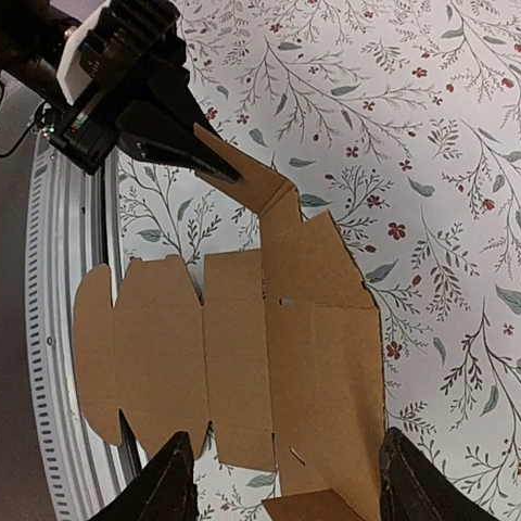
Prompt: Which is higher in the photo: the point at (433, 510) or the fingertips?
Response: The fingertips

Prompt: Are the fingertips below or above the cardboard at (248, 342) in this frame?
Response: Below

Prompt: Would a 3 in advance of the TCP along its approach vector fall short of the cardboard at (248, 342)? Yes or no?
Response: Yes

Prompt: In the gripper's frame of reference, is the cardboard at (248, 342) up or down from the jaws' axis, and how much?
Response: Down: 4.3 in

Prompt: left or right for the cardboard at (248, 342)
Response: left

